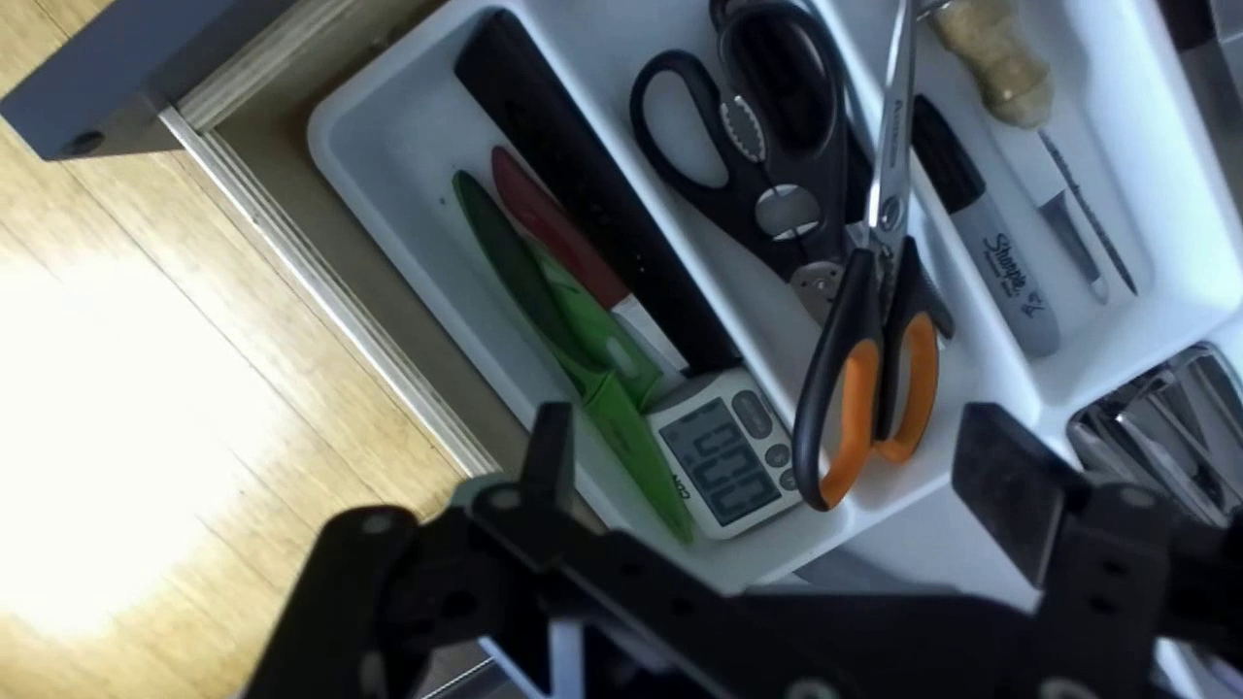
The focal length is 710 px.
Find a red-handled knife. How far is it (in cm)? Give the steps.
Location: (558, 228)
Opposite edges: (491, 164), (686, 366)
Size in the image = √((686 − 491)² + (366 − 164)²) = 281 px
Physical size ≈ 12.8 cm
Distance = focal length × physical size / size in the image = 710 × 12.8 / 281 = 32.3 cm
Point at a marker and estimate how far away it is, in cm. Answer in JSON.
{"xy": [1005, 256], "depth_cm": 31.7}
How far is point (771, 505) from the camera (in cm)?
35.1
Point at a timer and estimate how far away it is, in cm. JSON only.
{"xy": [723, 456], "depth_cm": 34.6}
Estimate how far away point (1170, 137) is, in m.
0.282
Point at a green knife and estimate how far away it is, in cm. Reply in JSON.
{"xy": [631, 448], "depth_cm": 34.5}
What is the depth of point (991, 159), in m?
0.312
